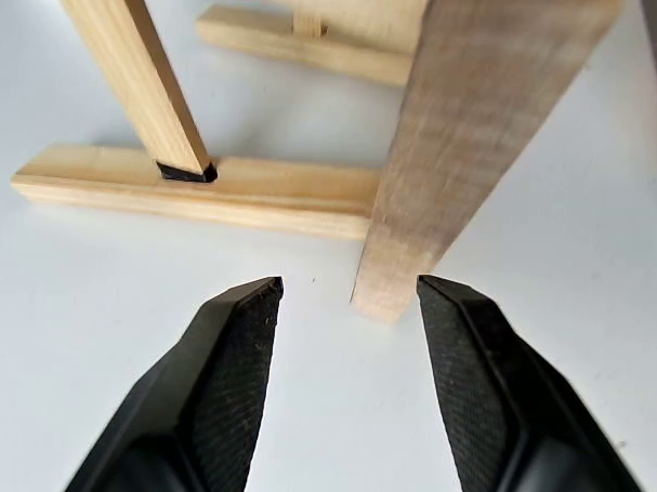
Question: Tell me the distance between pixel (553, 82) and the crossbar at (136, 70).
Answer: 6.5 inches

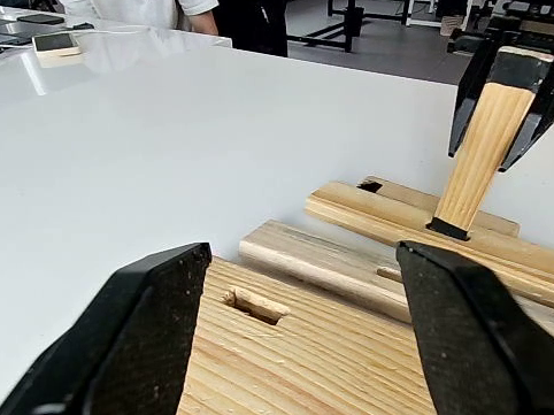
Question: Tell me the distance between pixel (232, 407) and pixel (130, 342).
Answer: 4.5 inches

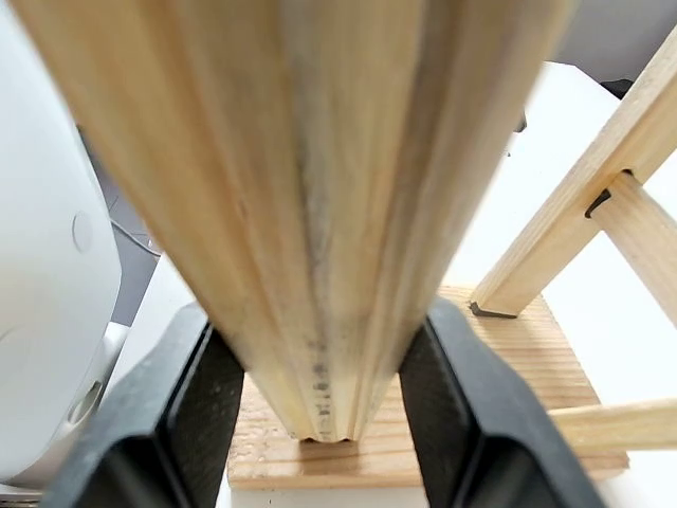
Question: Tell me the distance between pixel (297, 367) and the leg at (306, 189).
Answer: 1.9 inches

